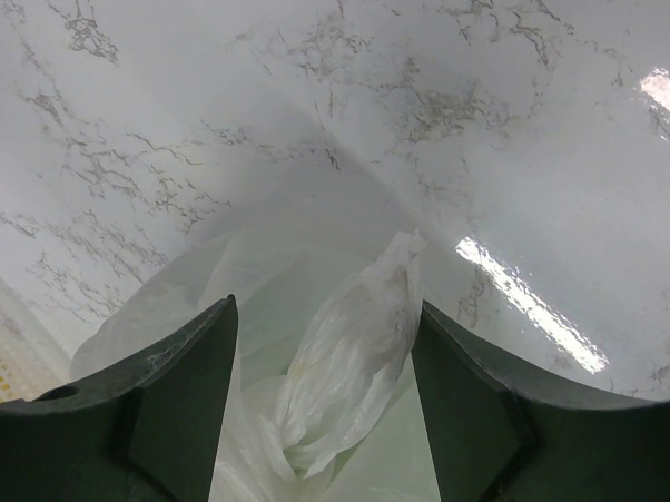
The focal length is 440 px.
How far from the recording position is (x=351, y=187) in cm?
24.4

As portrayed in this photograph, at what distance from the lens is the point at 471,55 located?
193mm

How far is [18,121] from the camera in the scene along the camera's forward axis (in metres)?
0.361

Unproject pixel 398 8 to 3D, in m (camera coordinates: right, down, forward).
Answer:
(0.029, -0.112, 0.199)

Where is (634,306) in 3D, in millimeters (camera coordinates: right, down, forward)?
(139, 26, 202)

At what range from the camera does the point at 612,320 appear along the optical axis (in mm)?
208

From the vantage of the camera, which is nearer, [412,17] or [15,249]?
[412,17]

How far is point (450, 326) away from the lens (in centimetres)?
11.8

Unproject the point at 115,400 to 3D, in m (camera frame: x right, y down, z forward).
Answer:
(-0.034, 0.023, 0.067)

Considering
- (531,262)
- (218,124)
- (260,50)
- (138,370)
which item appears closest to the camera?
(138,370)

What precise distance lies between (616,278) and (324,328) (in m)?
0.146

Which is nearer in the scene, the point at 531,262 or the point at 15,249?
the point at 531,262

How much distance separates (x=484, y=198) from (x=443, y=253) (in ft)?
0.121

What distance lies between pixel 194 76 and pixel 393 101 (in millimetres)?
129

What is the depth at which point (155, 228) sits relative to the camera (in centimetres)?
33.1

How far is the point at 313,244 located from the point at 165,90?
13.9cm

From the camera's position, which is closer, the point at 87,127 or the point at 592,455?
the point at 592,455

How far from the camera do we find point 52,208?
0.385 meters

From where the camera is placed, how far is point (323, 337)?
0.143 m

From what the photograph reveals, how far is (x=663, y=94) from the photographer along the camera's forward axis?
16.9 cm

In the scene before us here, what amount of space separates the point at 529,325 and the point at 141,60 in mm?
283

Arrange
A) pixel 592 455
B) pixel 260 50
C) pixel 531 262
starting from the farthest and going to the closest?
pixel 260 50 → pixel 531 262 → pixel 592 455

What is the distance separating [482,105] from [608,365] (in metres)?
0.143
